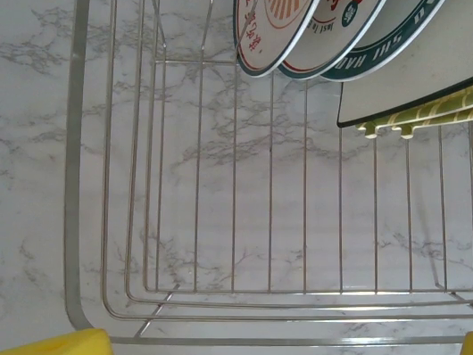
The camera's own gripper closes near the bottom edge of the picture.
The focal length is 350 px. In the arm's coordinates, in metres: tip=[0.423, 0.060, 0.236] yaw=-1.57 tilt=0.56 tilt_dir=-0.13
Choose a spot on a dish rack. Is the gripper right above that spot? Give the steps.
Dish rack: at (198, 225)
Where the gripper would land: (267, 285)
Offset right in the picture ≈ -0.062 m
Offset up in the picture ≈ 0.052 m
Picture right, in the arm's axes = (cos(yaw), sin(yaw)) = (cos(-1.57), sin(-1.57)) = (0.001, -1.000)
Picture up, in the arm's axes = (-sin(yaw), cos(yaw)) = (1.000, 0.001)
Move = offset right × picture right + offset up × picture up = -0.062 × (0.001, -1.000) + 0.052 × (1.000, 0.001) = (0.052, 0.062) m
Goal = tip + move = (0.423, 0.060) + (0.052, 0.062) = (0.475, 0.122) m
Length of the move = √(0.052² + 0.062²) = 0.081 m
Lined up (within 0.02 m)? 0.081 ≥ 0.02, so no
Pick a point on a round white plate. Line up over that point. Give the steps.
Round white plate: at (281, 17)
Where the gripper would land: (267, 285)
Offset right in the picture ≈ 0.006 m
Offset up in the picture ≈ 0.195 m
Picture right, in the arm's axes = (cos(yaw), sin(yaw)) = (cos(-1.57), sin(-1.57)) = (0.001, -1.000)
Picture up, in the arm's axes = (-sin(yaw), cos(yaw)) = (1.000, 0.001)
Move = offset right × picture right + offset up × picture up = 0.006 × (0.001, -1.000) + 0.195 × (1.000, 0.001) = (0.195, -0.006) m
Goal = tip + move = (0.423, 0.060) + (0.195, -0.006) = (0.618, 0.054) m
Length of the move = √(0.195² + (-0.006)²) = 0.195 m
Lined up before moving (within 0.02 m)? 0.195 ≥ 0.02, so no
